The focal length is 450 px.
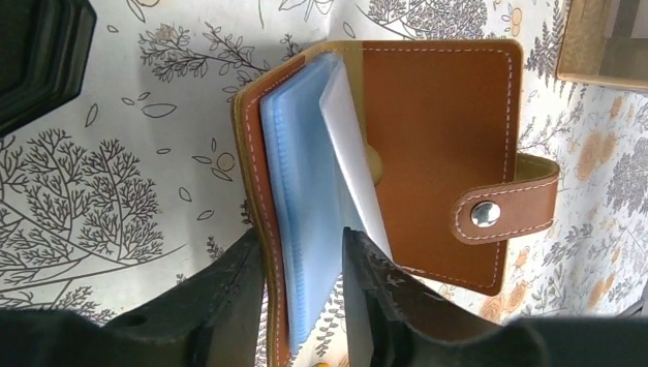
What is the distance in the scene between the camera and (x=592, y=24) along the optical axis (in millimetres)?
322

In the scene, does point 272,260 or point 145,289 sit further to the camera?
point 145,289

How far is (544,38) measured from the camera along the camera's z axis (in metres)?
0.294

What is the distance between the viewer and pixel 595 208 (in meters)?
0.451

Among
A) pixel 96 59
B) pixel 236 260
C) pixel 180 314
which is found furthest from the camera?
pixel 96 59

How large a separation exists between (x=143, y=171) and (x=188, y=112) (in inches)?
0.99

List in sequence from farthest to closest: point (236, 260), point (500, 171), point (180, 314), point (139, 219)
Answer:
point (500, 171) → point (139, 219) → point (236, 260) → point (180, 314)

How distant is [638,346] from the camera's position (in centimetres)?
3.2

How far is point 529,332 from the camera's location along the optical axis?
1.32 inches

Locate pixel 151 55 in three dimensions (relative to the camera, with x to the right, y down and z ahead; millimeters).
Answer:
(-55, -41, 139)

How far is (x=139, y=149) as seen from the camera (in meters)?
0.144

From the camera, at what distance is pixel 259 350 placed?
203mm

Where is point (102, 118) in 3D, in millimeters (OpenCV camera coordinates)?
(-68, -20, 135)

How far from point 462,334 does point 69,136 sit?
0.397ft

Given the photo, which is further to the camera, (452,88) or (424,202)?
(424,202)

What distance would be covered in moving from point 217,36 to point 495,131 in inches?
4.18

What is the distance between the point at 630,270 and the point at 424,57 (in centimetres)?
60.5

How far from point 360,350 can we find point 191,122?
9.5 cm

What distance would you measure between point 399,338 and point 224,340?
1.31 inches

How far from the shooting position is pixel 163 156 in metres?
0.150

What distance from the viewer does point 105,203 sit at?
0.465 feet

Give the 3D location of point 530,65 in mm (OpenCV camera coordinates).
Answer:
(135, -77, 292)

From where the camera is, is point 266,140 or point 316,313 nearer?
point 266,140
